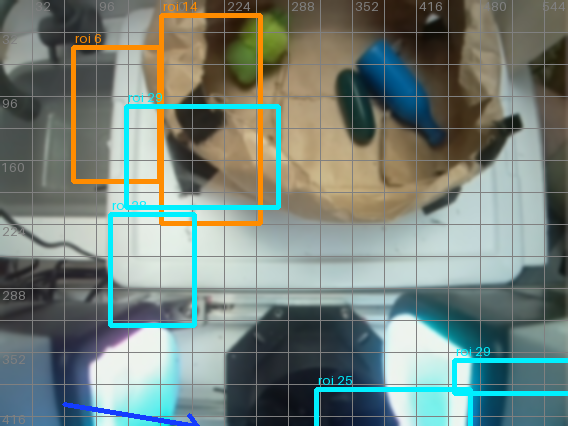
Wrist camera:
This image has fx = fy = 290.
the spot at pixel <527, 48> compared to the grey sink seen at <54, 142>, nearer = the spot at pixel <527, 48>
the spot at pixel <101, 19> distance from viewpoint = 0.321 meters
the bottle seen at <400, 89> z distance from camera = 0.259 meters
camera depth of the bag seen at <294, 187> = 0.164 meters
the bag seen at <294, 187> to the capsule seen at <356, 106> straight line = 0.156 meters
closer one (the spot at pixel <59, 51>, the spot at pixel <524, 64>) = the spot at pixel <524, 64>
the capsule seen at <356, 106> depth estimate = 0.273 meters
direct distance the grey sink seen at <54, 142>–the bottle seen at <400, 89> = 0.429 meters
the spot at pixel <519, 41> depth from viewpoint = 0.262 meters
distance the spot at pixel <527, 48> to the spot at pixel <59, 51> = 0.509 meters
